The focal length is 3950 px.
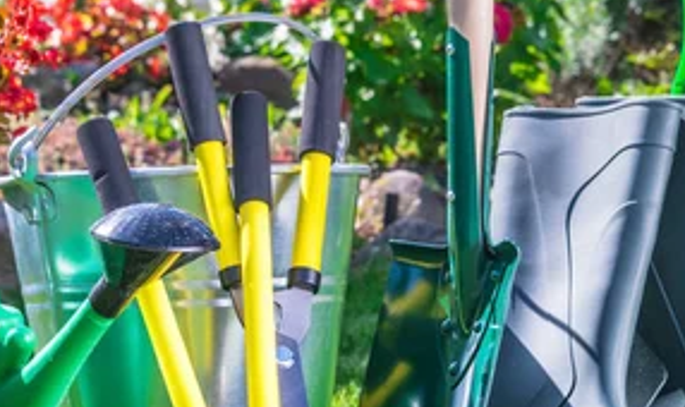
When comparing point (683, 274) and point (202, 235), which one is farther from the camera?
point (683, 274)

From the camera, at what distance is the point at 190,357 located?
4791mm

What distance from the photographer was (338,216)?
4969mm

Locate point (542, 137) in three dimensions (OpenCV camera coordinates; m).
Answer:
(0.25, -0.08, 4.85)

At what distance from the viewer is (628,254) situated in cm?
466

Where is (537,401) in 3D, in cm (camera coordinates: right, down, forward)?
(23, 23, 465)

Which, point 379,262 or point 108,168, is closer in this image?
point 108,168

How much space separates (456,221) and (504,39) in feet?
15.9

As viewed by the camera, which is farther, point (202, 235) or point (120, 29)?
point (120, 29)

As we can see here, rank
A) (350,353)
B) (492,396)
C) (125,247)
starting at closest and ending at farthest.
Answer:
(125,247)
(492,396)
(350,353)

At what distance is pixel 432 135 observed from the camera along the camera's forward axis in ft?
32.5

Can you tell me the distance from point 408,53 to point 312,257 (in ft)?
16.0

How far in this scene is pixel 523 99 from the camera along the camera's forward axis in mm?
9981

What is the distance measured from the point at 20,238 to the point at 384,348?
0.48 metres

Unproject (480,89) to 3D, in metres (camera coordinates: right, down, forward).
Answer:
(0.16, -0.13, 4.47)

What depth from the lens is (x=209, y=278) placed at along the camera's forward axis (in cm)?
479

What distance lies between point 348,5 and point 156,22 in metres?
0.56

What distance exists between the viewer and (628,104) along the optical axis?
4733 millimetres

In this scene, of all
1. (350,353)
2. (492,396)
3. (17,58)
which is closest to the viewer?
(492,396)

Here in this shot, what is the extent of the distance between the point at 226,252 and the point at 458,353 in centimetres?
30

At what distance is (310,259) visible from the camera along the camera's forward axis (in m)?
4.68

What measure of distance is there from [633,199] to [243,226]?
0.47m

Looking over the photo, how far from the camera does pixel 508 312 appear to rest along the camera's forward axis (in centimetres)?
480
